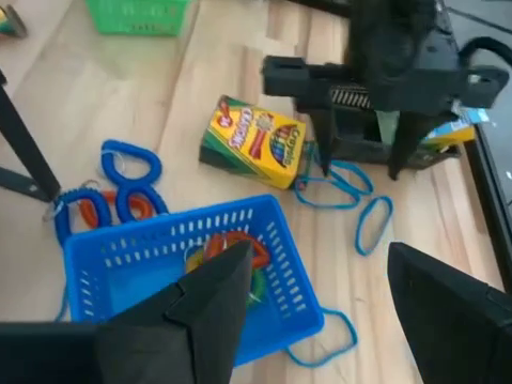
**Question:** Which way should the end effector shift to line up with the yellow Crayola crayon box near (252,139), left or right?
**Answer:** I'd say left.

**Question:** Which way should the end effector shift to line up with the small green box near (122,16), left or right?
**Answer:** I'd say left.

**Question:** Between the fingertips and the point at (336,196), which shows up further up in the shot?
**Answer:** The point at (336,196) is further up in the shot.

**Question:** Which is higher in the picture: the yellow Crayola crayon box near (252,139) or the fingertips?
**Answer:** In the picture, the yellow Crayola crayon box near (252,139) appears higher than the fingertips.

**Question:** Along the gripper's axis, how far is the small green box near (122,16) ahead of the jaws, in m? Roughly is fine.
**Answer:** 0.33 m.

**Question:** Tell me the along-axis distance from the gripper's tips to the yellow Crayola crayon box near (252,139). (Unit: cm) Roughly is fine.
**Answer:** Estimated 25 cm.

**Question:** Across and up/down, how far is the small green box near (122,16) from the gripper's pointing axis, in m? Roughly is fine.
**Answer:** You'd move 0.20 m left and 0.11 m up.

